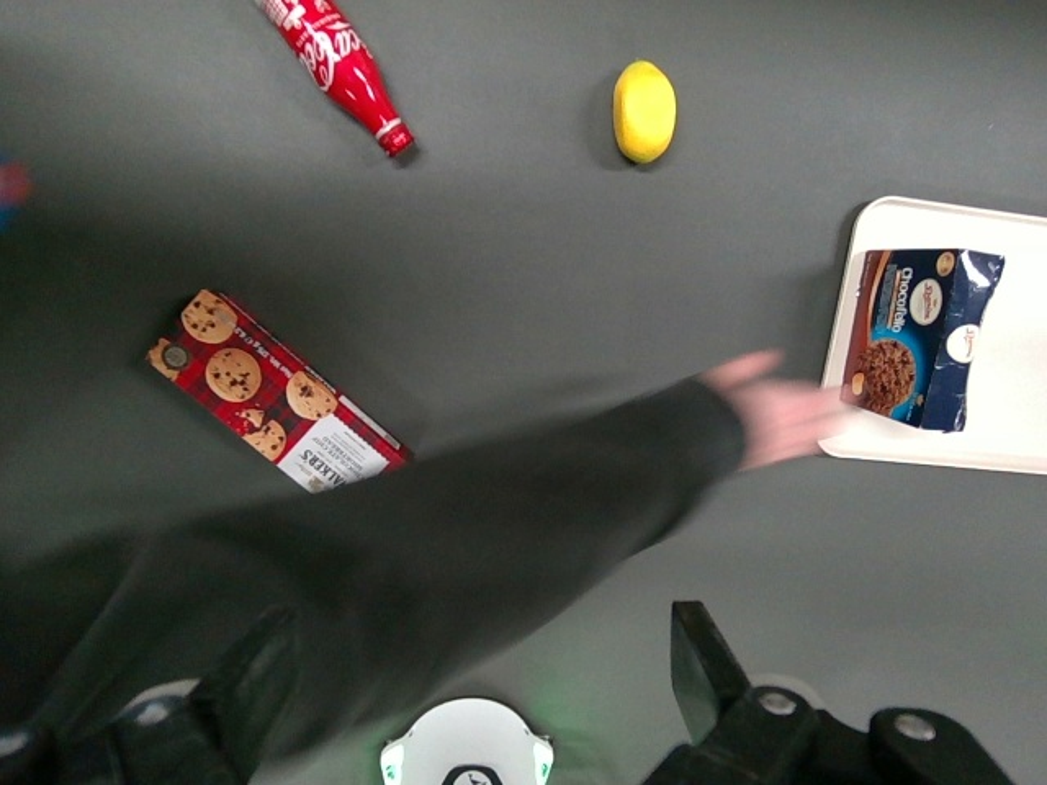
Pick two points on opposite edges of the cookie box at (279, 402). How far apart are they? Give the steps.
True span ≈ 7.9 cm
Opposite edges: (246, 442), (310, 367)
Span in pixels = √((310 − 246)² + (442 − 367)²) = 99 px
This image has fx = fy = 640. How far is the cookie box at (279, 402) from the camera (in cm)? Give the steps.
Distance from the camera = focal length × true span ÷ span in pixels = 640 × 7.9 ÷ 99 = 51.1 cm
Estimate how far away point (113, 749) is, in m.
0.097
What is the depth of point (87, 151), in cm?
49.0
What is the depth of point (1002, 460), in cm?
65.7
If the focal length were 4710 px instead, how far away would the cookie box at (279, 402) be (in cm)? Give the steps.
Distance from the camera = focal length × true span ÷ span in pixels = 4710 × 7.9 ÷ 99 = 375.8 cm
